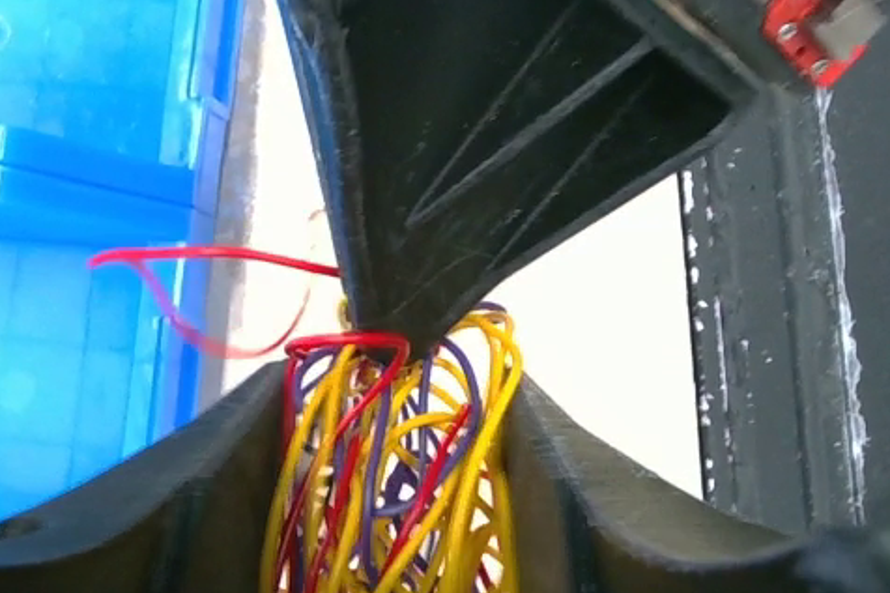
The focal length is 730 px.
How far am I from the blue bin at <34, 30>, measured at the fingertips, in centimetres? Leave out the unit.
26.8

